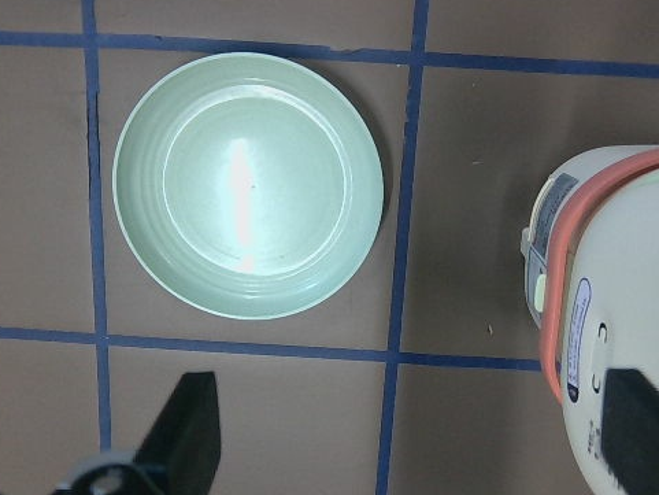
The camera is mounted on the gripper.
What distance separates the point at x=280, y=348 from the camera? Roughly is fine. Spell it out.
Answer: Five hundred twenty-one millimetres
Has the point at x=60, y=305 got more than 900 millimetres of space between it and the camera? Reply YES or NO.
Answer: NO
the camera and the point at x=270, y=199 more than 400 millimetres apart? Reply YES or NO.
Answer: YES
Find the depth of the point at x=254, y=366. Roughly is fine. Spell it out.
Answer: Five hundred twenty-five millimetres
